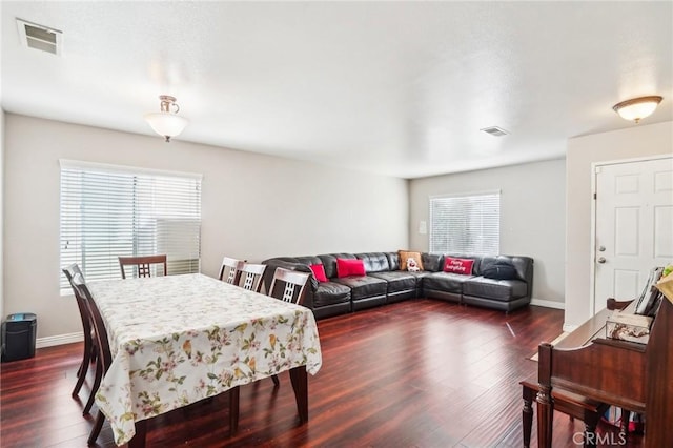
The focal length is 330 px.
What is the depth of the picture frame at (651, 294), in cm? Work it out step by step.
Edges: (659, 266), (641, 315)
True size ≈ 25.7 cm
Size in pixels = √((659 - 641)² + (315 - 266)²) = 52 px
Depth = focal length · true size / size in pixels = 330 · 25.7 / 52 = 163.1 cm
